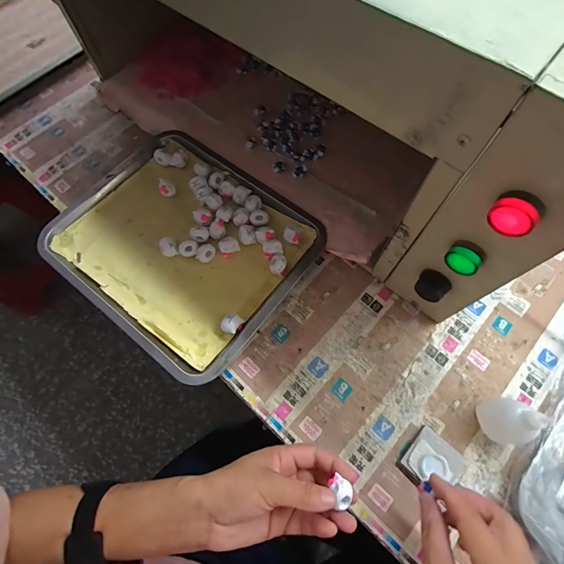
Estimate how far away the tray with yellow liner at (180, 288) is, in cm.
46.1
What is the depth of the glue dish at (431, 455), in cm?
35.6
